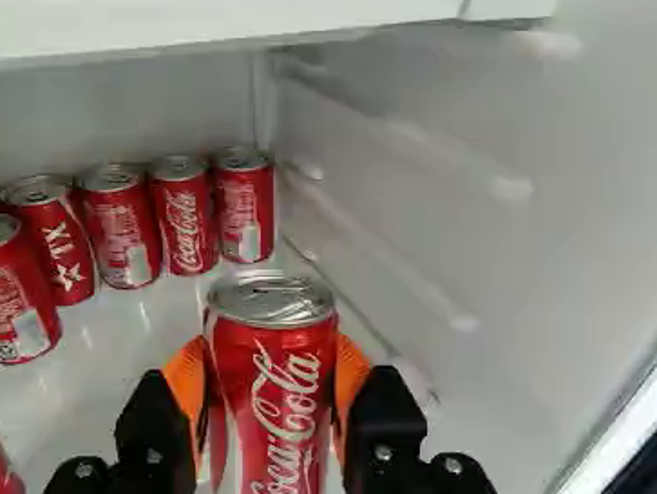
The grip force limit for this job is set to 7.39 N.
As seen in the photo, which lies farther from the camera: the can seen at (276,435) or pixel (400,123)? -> pixel (400,123)
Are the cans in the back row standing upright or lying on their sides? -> Standing upright
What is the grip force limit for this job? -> The grip force limit is 7.39 N.
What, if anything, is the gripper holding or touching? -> The gripper is holding a red Coca-Cola can.
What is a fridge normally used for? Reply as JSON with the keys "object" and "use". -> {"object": "fridge", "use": "keeping food and drinks cold"}
